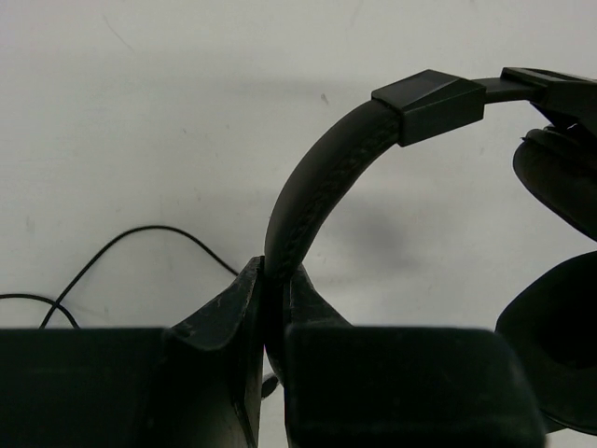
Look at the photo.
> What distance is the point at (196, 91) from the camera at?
~31.9 centimetres
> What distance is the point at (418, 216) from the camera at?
~32.4 centimetres
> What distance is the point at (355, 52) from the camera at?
~33.0 centimetres
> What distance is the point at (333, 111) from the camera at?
~32.5 centimetres
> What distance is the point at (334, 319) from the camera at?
~8.4 centimetres
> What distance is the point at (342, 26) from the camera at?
~33.1 centimetres
